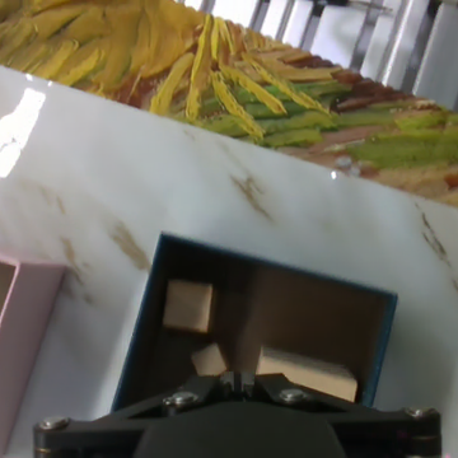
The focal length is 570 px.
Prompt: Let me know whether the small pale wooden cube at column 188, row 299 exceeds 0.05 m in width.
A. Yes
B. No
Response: B.

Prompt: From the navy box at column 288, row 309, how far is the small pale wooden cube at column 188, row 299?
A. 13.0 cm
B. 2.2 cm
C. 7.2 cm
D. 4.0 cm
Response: C.

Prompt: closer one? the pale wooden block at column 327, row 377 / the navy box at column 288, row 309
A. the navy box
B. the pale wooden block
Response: B.

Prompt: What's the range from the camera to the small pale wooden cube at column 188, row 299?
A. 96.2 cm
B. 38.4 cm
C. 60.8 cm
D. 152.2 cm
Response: B.

